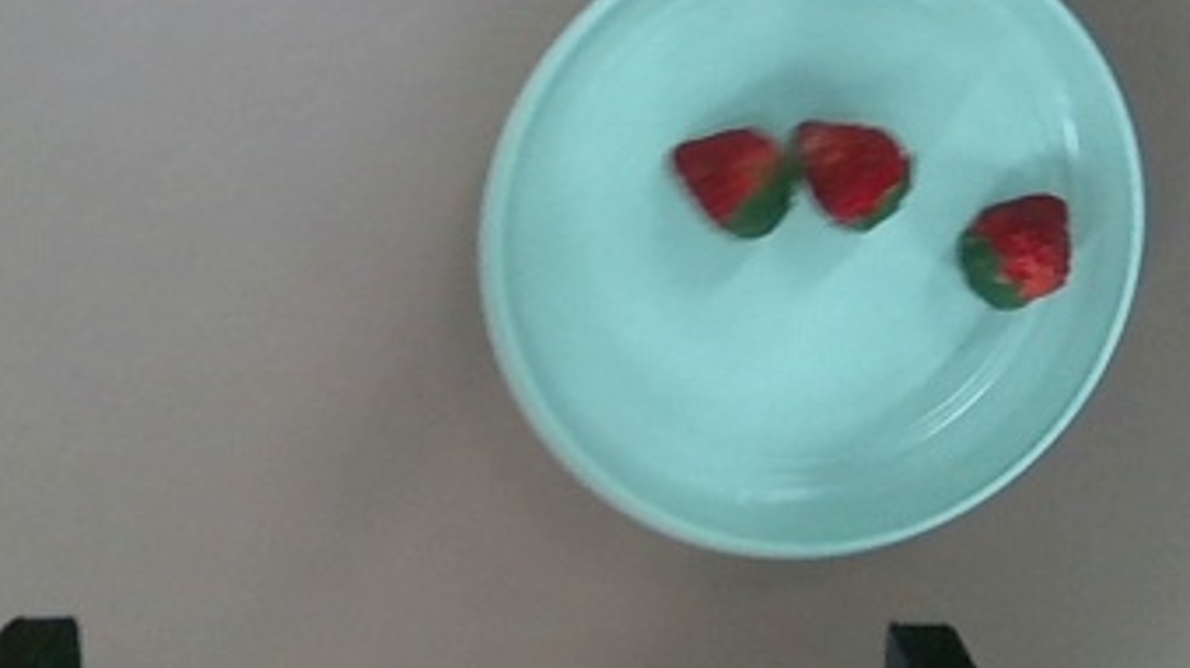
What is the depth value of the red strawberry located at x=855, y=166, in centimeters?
40.0 cm
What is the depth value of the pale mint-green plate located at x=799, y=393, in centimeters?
43.4 cm
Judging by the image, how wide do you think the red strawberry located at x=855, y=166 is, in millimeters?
30 mm
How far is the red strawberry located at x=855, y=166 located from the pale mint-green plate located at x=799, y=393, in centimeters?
8.2 cm
